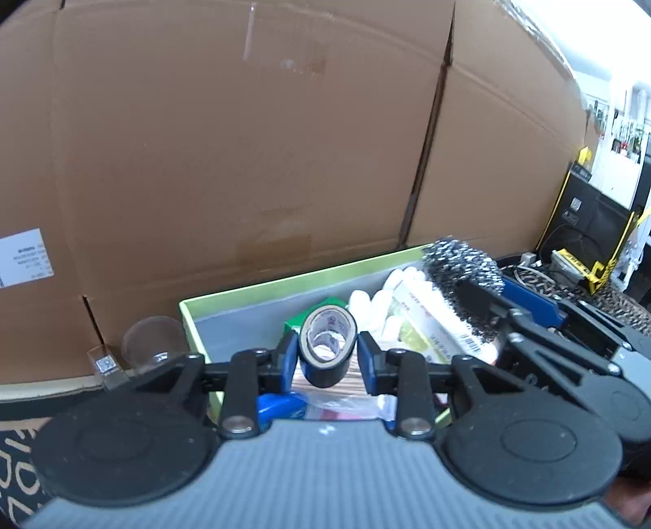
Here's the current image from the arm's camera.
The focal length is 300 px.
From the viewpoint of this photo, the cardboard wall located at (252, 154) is 214 mm away.
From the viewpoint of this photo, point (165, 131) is 170 mm away.
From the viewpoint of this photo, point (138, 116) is 154 mm away.
